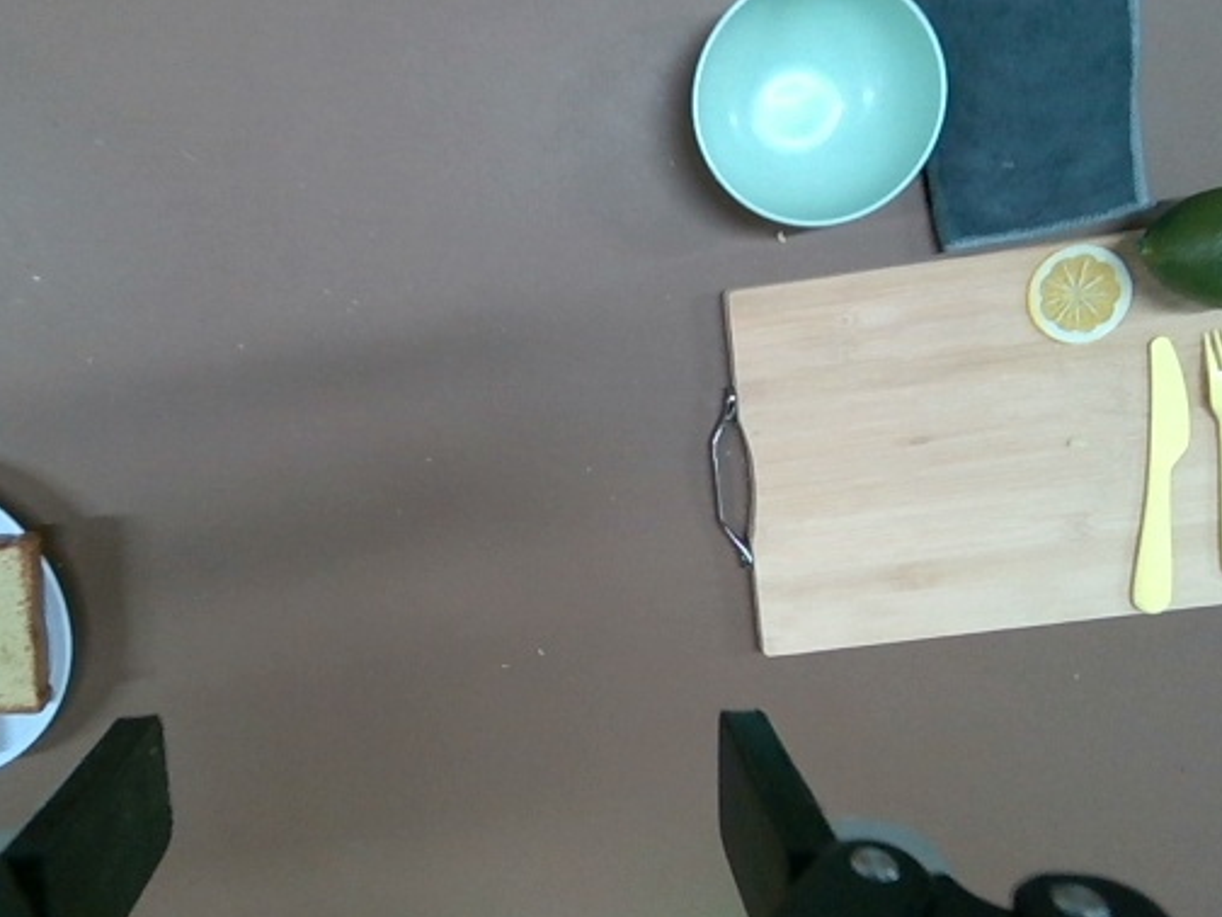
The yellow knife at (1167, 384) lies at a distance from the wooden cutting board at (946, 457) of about 134 millimeters.
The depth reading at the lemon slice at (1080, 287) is 544 millimeters.
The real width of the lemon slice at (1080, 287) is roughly 59 millimeters.
